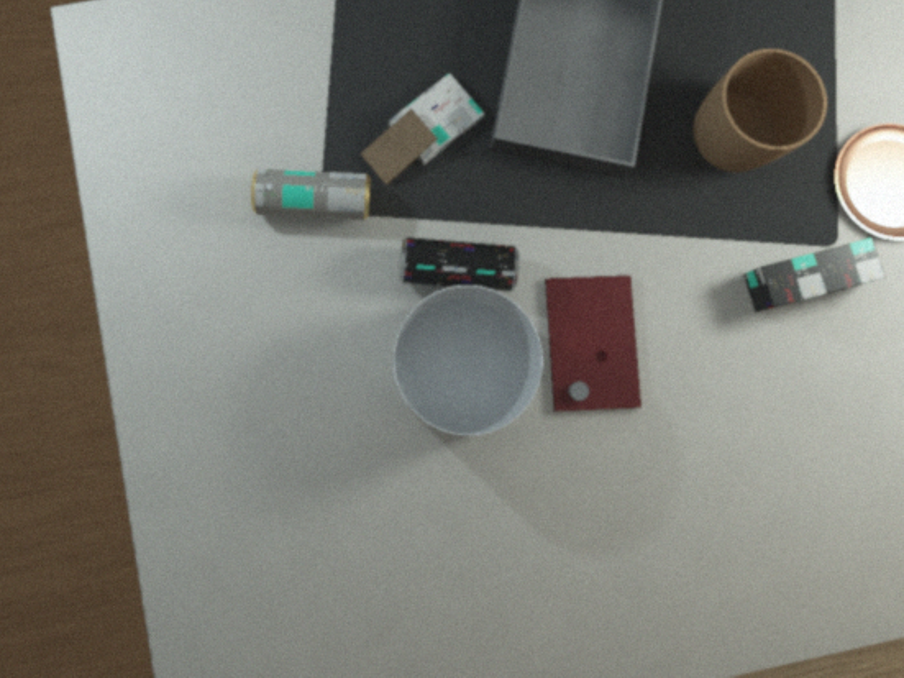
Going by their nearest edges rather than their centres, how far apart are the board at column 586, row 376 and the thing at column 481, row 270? Roughly 3.9 cm.
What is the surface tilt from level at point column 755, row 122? Roughly 0°.
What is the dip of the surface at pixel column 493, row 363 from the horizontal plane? Roughly 0°.
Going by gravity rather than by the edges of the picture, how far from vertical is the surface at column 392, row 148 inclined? Roughly 72°.
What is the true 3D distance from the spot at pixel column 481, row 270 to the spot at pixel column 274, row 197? Roughly 24.8 cm.
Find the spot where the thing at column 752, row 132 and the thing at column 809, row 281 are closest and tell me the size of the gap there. Roughly 11.4 cm.
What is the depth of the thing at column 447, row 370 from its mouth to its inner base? Roughly 9.0 cm.
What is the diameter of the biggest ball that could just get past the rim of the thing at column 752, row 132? Roughly 10.9 cm.
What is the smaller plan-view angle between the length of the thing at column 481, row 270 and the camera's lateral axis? Roughly 4°.
